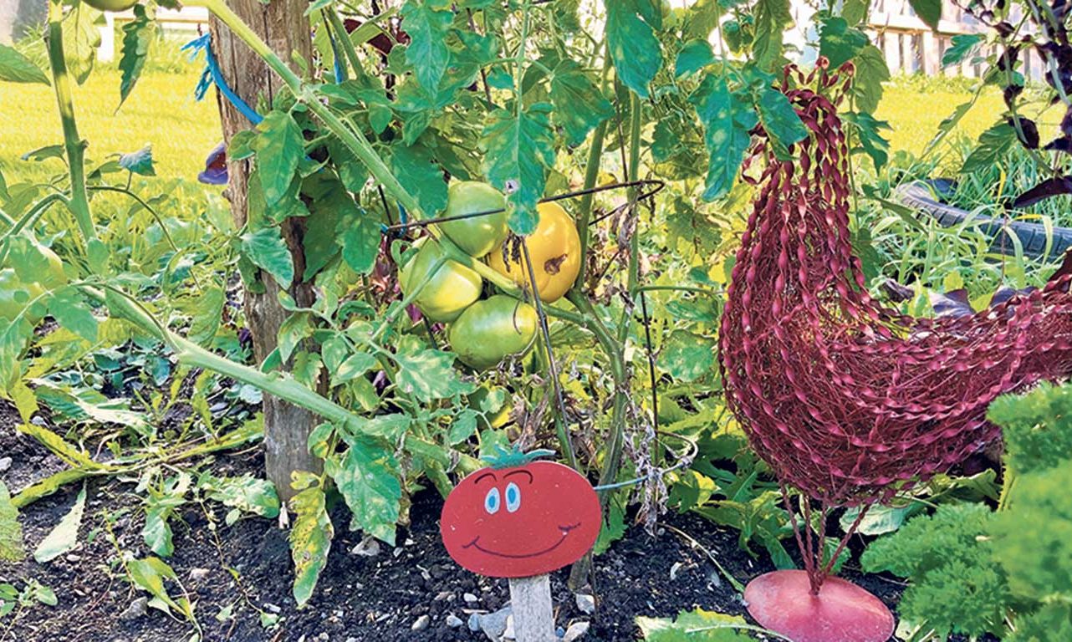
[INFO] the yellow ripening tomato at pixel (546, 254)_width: 3 inches.
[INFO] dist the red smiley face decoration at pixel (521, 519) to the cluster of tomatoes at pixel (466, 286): 8 inches.
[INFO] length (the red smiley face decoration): 5 inches.
